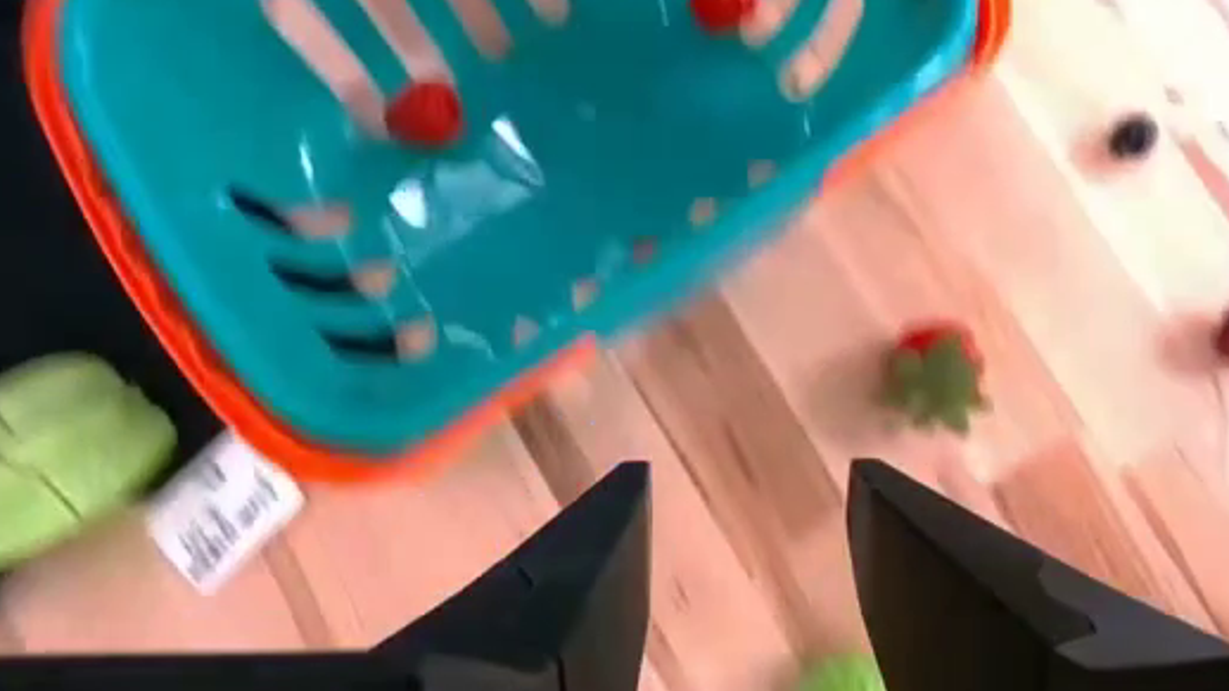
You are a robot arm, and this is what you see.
Query: Could you tell me the width of the red strawberry near [933, 390]?
[A] 30 millimeters [B] 56 millimeters [C] 8 millimeters [D] 16 millimeters
Result: [A]
Query: please estimate depth for the red cherry tomato near [425, 108]
[A] 431 millimeters [B] 277 millimeters
Result: [B]
Query: In the real world, how wide is the red cherry tomato near [425, 108]?
[A] 65 millimeters [B] 42 millimeters [C] 100 millimeters [D] 27 millimeters
Result: [D]
